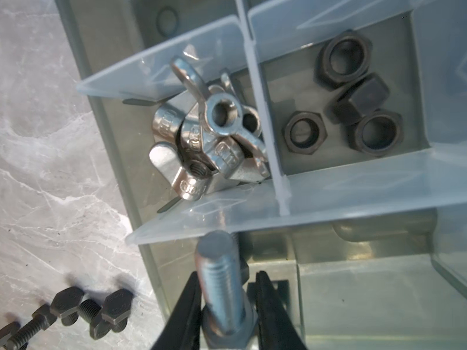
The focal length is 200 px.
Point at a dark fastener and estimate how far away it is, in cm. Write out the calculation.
Pixel: (67, 300)
Edge pixels: (52, 301), (77, 308)
Apparent size = √((77 − 52)² + (308 − 301)²) = 26 px
True size ≈ 2.3 cm
Depth = focal length × true size / apparent size = 200 × 2.3 / 26 = 17.7 cm
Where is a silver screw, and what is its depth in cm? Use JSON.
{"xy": [230, 315], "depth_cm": 6.0}
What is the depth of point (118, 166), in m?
0.153
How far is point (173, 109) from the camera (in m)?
0.114
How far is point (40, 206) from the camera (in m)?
0.185
